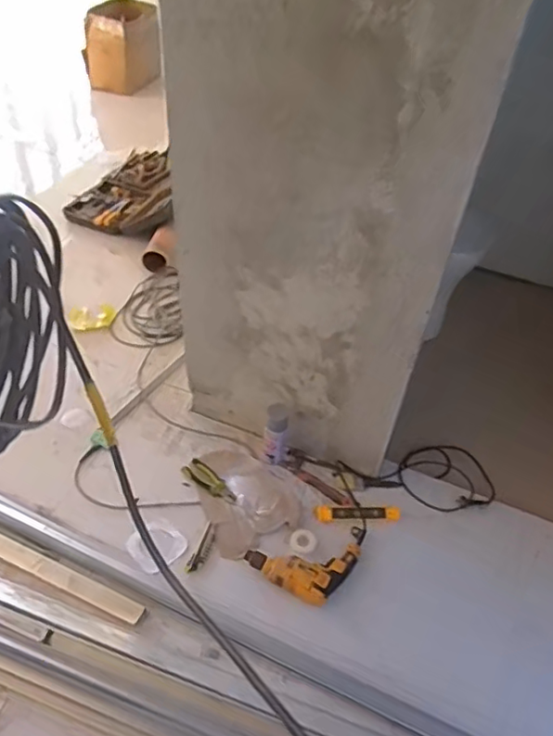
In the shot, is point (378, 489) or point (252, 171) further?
point (378, 489)

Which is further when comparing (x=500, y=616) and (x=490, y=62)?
(x=500, y=616)

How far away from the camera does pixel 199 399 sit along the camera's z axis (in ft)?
6.04

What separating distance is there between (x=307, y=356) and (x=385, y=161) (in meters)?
0.55

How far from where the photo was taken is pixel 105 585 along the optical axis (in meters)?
1.43

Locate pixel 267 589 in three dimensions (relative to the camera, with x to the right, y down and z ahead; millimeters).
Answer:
(-21, 540, 1444)

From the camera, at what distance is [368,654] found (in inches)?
52.72

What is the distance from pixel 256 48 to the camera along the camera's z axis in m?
1.11

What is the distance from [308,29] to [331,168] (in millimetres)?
256

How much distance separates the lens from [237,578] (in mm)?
1458

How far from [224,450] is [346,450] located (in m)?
0.36

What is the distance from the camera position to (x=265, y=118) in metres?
1.20

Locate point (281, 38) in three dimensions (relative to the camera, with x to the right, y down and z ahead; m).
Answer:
(0.009, -0.603, 1.082)

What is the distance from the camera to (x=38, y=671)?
1.30m

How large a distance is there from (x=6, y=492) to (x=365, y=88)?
1.38m

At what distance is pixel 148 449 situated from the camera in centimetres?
177.4

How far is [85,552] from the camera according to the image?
1.48m

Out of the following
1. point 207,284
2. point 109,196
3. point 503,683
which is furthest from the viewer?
point 109,196

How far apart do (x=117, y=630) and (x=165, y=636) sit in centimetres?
11.2

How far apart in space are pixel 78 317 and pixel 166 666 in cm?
123.0

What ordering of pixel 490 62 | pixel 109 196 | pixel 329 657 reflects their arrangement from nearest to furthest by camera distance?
pixel 490 62 → pixel 329 657 → pixel 109 196

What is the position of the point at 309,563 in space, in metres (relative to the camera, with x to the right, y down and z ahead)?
(0.082, 0.488, 1.481)

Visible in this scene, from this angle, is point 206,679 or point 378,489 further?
point 378,489
